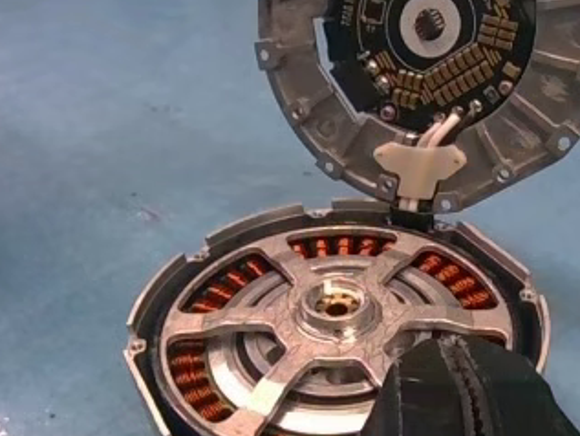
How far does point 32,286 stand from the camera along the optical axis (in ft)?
0.74

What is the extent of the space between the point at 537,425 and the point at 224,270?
0.374 feet

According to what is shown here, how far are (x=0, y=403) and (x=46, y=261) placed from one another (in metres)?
0.06

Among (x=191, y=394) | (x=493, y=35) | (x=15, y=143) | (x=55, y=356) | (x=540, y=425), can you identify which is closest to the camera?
(x=540, y=425)

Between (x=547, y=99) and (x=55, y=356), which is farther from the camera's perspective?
(x=55, y=356)

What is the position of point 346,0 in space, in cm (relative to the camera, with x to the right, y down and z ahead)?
(1.4, -5.3, 18.1)

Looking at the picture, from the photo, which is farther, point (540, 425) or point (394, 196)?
point (394, 196)

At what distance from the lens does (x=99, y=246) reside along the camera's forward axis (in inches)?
9.46

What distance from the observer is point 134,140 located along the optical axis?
300 mm

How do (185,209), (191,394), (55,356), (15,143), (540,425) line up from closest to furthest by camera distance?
(540,425) < (191,394) < (55,356) < (185,209) < (15,143)

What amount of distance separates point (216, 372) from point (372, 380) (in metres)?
0.03

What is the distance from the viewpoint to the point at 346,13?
18.2cm

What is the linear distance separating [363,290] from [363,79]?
56 mm

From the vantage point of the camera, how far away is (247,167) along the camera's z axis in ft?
0.89

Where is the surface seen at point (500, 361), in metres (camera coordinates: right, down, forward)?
(0.025, 0.017, 0.083)

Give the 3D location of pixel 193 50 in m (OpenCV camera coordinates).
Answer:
(-0.047, -0.082, 0.371)

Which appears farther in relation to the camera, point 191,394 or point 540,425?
point 191,394

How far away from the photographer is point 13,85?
35.6cm

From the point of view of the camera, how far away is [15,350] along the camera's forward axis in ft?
0.67

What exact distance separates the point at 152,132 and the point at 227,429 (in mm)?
190

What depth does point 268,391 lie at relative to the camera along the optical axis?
14.1cm

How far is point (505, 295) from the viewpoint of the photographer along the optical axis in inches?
6.22

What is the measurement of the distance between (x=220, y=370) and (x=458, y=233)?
0.07 m
